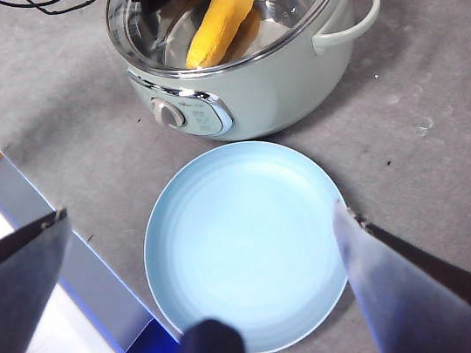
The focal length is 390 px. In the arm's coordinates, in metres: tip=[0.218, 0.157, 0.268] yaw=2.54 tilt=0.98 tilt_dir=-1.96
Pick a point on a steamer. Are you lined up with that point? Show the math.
Steamer: at (267, 83)
Going straight down, the gripper lands at: (287, 329)
Offset right in the picture ≈ 0.012 m, after correcting for the viewing angle (in raw pixels, the point is left of the landing spot)
Offset up in the picture ≈ 0.183 m
Picture right, in the arm's axes = (cos(yaw), sin(yaw)) = (cos(2.54), sin(2.54)) = (-0.824, 0.566)
Picture up, in the arm's axes = (-sin(yaw), cos(yaw)) = (-0.566, -0.824)
Move = offset right × picture right + offset up × picture up = 0.012 × (-0.824, 0.566) + 0.183 × (-0.566, -0.824) = (-0.113, -0.144) m
Target = tip + move = (0.218, 0.157) + (-0.113, -0.144) = (0.105, 0.013) m
Length of the move = √((-0.113)² + (-0.144)²) = 0.183 m
Lined up (within 0.02 m)? 0.183 ≥ 0.02, so no
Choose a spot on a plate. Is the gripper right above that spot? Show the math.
Plate: at (246, 240)
Going straight down, the gripper lands at: (287, 329)
Offset right in the picture ≈ -0.032 m
Offset up in the picture ≈ 0.081 m
Picture right, in the arm's axes = (cos(yaw), sin(yaw)) = (cos(2.54), sin(2.54)) = (-0.824, 0.566)
Picture up, in the arm's axes = (-sin(yaw), cos(yaw)) = (-0.566, -0.824)
Move = offset right × picture right + offset up × picture up = -0.032 × (-0.824, 0.566) + 0.081 × (-0.566, -0.824) = (-0.019, -0.085) m
Target = tip + move = (0.218, 0.157) + (-0.019, -0.085) = (0.199, 0.072) m
Length of the move = √((-0.019)² + (-0.085)²) = 0.087 m
Lined up (within 0.02 m)? 0.087 ≥ 0.02, so no
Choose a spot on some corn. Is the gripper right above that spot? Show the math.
Corn: at (219, 21)
Going straight down, the gripper lands at: (287, 329)
Offset right in the picture ≈ -0.032 m
Offset up in the picture ≈ 0.287 m
Picture right, in the arm's axes = (cos(yaw), sin(yaw)) = (cos(2.54), sin(2.54)) = (-0.824, 0.566)
Picture up, in the arm's axes = (-sin(yaw), cos(yaw)) = (-0.566, -0.824)
Move = offset right × picture right + offset up × picture up = -0.032 × (-0.824, 0.566) + 0.287 × (-0.566, -0.824) = (-0.136, -0.255) m
Target = tip + move = (0.218, 0.157) + (-0.136, -0.255) = (0.082, -0.098) m
Length of the move = √((-0.136)² + (-0.255)²) = 0.289 m
Lined up (within 0.02 m)? 0.289 ≥ 0.02, so no
